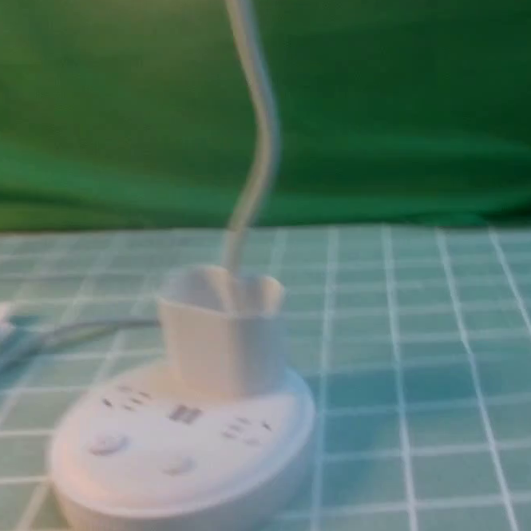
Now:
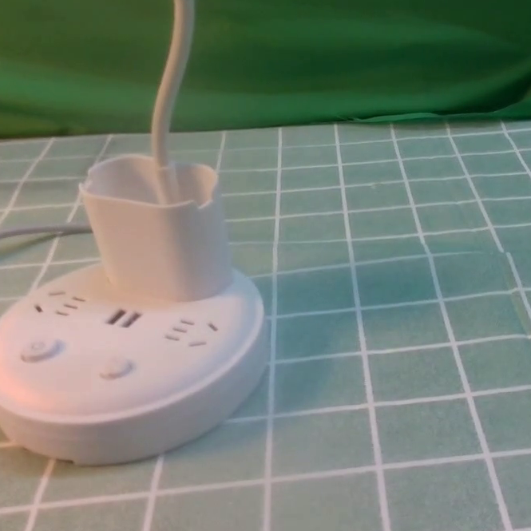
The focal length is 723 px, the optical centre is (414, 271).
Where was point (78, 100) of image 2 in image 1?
[149, 198]
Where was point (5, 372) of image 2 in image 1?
[75, 464]
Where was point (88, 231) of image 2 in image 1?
[152, 325]
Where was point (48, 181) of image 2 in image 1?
[116, 274]
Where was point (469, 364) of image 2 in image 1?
[507, 467]
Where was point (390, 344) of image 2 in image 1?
[432, 443]
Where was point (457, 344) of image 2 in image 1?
[496, 447]
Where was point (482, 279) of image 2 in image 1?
[522, 383]
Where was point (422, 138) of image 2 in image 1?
[467, 239]
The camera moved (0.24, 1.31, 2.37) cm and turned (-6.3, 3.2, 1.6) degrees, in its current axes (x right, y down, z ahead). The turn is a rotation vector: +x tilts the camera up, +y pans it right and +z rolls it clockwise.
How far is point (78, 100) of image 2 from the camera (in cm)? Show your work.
Match in image 1: (149, 198)
Lens distortion: small
With the camera's turn undone = (149, 198) rotated by (6.3, -3.2, -1.6) degrees = (94, 122)
Disparity in y = 122 - 100 = 22 px
Pixels from centre = 122 - 271 = -149 px
Depth = (focal length * move down - pixels from centre * move ahead) / disparity = (723 * 1.31 - (-149) * 2.37) / 22 = (947.13 - (-353.13)) / 22 = 1300.26 / 22 = 59.1 cm
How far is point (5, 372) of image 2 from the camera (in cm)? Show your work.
Match in image 1: (75, 464)
Lens distortion: small
With the camera's turn undone = (75, 464) rotated by (6.3, -3.2, -1.6) degrees = (38, 395)
Disparity in x = 38 - 5 = 33 px
Pixels from centre = 38 - 414 = -376 px
Depth = (focal length * move right - pixels from centre * move ahead) / disparity = (723 * 0.24 - (-376) * 2.37) / 33 = (173.52 - (-891.12)) / 33 = 1064.64 / 33 = 32.3 cm
